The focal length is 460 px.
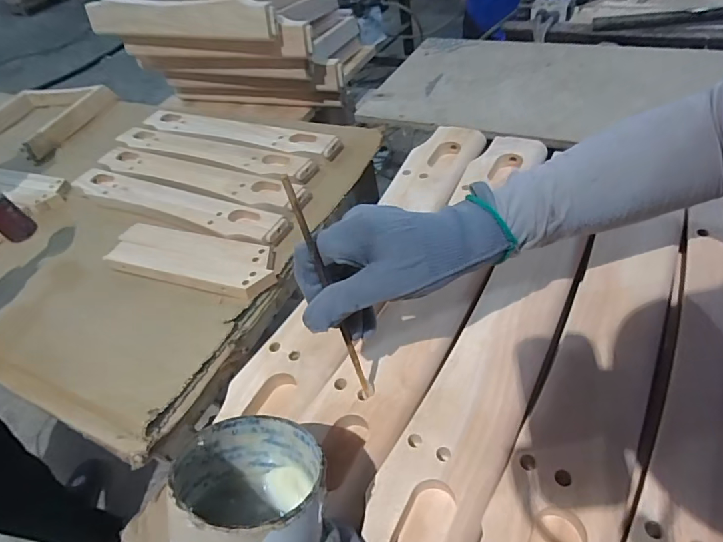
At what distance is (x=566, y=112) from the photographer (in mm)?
613

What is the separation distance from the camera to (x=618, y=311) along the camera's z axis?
0.375 metres

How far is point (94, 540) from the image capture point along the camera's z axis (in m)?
1.198

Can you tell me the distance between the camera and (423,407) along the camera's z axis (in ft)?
1.133

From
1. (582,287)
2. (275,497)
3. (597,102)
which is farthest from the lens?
(597,102)

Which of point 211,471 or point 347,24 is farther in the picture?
point 347,24

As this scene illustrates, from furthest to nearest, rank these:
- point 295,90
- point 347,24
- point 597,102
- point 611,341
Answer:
point 347,24
point 295,90
point 597,102
point 611,341

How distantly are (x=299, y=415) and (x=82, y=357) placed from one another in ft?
1.362

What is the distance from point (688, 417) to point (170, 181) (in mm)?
840

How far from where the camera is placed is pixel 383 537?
293mm

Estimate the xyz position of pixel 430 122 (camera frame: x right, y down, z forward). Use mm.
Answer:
(95, -206, 641)

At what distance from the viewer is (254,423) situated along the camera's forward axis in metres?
0.287

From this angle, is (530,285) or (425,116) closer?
(530,285)

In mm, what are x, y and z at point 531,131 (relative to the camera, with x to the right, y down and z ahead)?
(216, -177, 588)

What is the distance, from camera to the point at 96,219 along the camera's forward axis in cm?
88.4

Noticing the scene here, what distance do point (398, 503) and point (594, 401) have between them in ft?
0.510

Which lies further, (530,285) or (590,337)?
(530,285)

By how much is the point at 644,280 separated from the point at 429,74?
1.611 ft

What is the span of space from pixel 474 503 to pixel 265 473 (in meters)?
0.137

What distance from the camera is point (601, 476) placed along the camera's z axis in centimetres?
29.7

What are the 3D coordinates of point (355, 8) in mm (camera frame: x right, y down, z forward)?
(-26, -1075, 1893)

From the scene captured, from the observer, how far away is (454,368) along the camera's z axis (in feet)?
1.195

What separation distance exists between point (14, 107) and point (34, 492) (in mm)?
1050
